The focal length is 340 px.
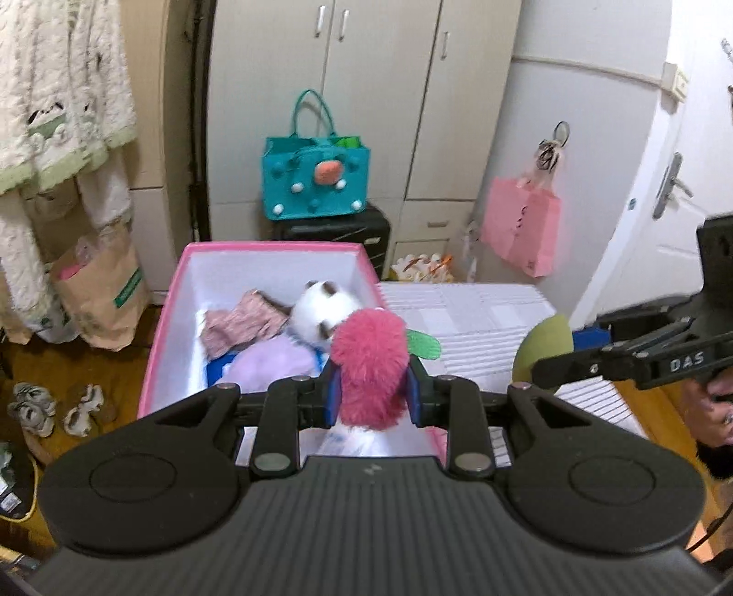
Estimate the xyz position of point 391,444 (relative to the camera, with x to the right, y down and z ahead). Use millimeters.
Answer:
(20, 151, 294)

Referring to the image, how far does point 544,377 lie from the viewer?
0.594 feet

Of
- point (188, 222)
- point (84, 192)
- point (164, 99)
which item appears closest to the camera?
point (84, 192)

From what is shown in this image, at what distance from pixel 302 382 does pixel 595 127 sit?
42.40 inches

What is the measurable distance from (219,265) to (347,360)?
0.966ft

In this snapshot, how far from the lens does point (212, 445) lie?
0.203 feet

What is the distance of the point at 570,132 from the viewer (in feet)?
2.87

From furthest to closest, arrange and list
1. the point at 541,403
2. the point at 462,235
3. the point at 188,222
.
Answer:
1. the point at 462,235
2. the point at 188,222
3. the point at 541,403

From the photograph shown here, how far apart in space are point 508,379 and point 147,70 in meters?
1.23

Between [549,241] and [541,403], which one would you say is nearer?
[541,403]

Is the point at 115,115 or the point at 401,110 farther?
the point at 401,110

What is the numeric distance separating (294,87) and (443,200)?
0.72 m

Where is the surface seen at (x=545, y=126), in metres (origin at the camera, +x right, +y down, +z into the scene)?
(0.605, -0.540, 0.980)

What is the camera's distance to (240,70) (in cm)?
79.1

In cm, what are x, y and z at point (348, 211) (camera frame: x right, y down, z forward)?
(-6.2, -21.1, 99.2)

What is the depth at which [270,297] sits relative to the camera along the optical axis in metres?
0.41

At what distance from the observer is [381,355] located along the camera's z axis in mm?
134

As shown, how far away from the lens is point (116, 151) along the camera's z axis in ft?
2.65

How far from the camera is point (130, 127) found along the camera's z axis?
28.84 inches

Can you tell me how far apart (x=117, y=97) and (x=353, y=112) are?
0.74m

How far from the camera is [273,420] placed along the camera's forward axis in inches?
3.07

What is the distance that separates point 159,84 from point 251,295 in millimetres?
945
